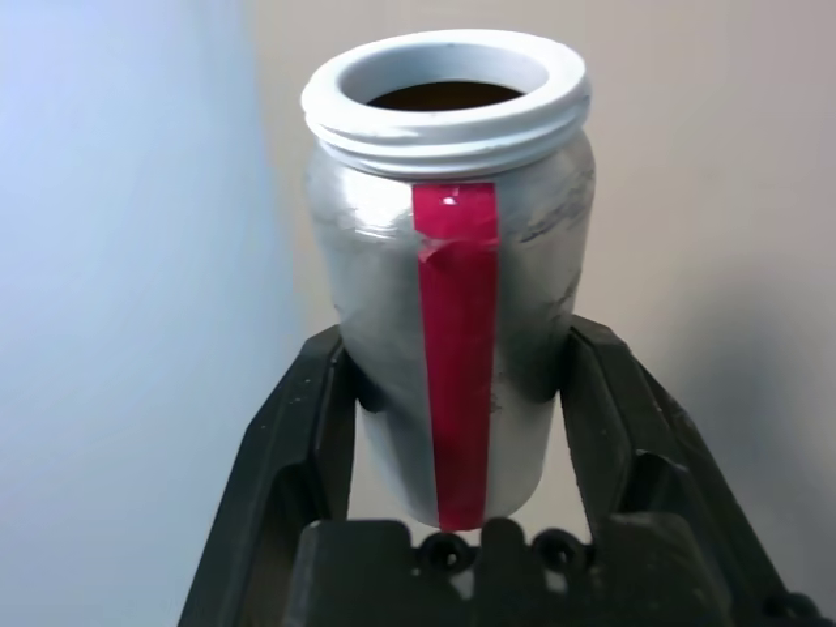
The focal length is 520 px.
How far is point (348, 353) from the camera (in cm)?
10.5
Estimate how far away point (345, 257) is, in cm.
8.3
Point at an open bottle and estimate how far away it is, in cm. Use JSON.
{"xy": [451, 261], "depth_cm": 7.6}
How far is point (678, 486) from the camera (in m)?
0.074
